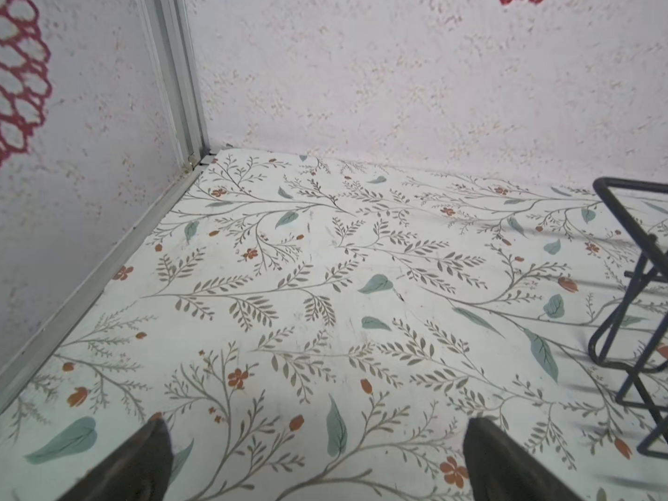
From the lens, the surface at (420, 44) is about 35.2 centimetres away.
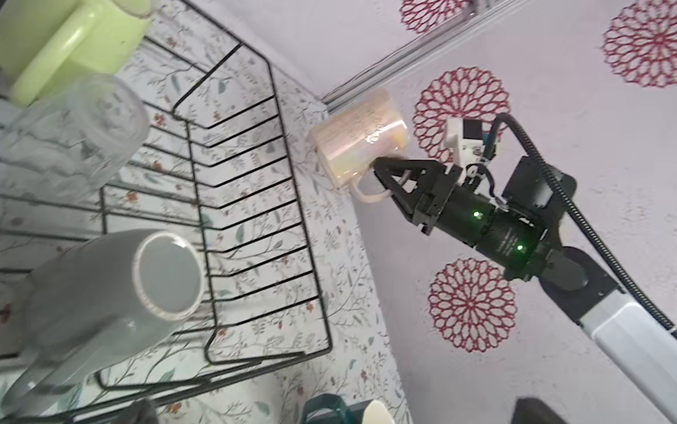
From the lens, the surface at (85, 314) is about 23.2 centimetres away.
